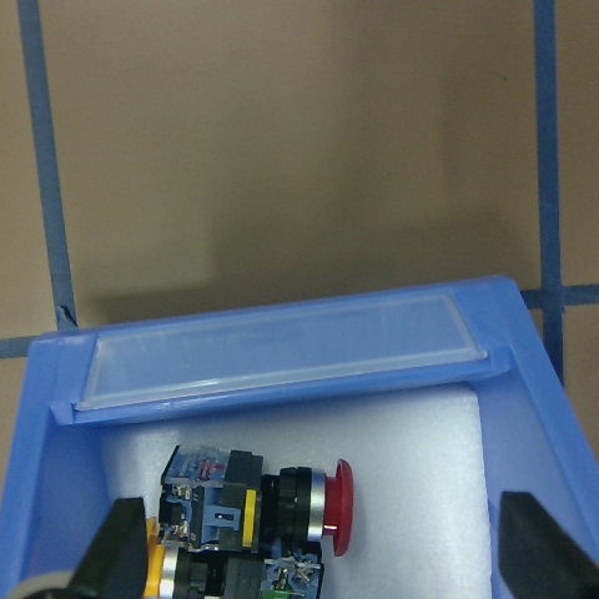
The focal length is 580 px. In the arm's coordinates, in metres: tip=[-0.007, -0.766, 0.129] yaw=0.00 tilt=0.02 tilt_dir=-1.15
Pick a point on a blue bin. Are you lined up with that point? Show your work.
Blue bin: at (99, 383)
Going straight down, the gripper lands at: (298, 400)
Error right in the picture ~ -0.078 m
Error up in the picture ~ 0.019 m
Picture right, in the arm's axes = (cos(yaw), sin(yaw)) = (cos(0.00), sin(0.00)) = (1.000, 0.000)
Picture up, in the arm's axes = (-sin(yaw), cos(yaw)) = (0.000, 1.000)
Move = error right * picture right + error up * picture up = -0.078 * (1.000, 0.000) + 0.019 * (0.000, 1.000) = (-0.078, 0.019) m
Target = tip + move = (-0.007, -0.766) + (-0.078, 0.019) = (-0.085, -0.747) m
Length of the move = sqrt((-0.078)**2 + 0.019**2) = 0.080 m
Lined up (within 0.02 m)? 0.080 >= 0.02, so no
